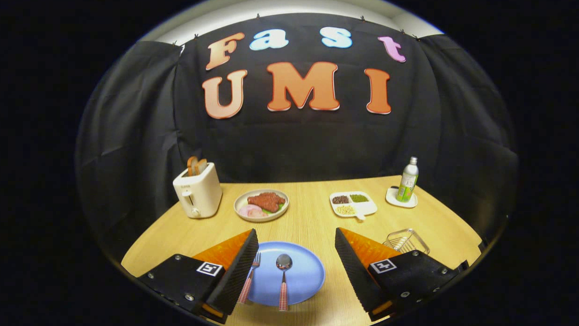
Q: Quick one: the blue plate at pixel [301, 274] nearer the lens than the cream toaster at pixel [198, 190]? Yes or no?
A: Yes
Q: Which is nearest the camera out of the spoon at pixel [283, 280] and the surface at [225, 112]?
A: The spoon at pixel [283, 280]
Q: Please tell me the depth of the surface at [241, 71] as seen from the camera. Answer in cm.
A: Around 65.7 centimeters
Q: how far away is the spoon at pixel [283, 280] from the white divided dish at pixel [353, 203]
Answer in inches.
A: Around 14.3 inches
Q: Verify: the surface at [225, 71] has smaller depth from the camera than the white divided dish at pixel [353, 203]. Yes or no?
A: No
